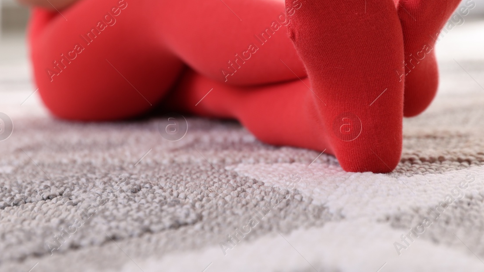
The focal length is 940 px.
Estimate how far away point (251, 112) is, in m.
0.974
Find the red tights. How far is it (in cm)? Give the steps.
Pixel: (234, 58)
Edge pixels: (28, 34), (422, 68)
Apparent size = sqrt((422 - 28)^2 + (68 - 34)^2) = 395 px
Physical size ≈ 40.0 cm
Distance from the camera = focal length * physical size / apparent size = 940 * 40.0 / 395 = 95.2 cm
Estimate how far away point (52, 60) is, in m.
1.134
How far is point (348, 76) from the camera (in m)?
0.818
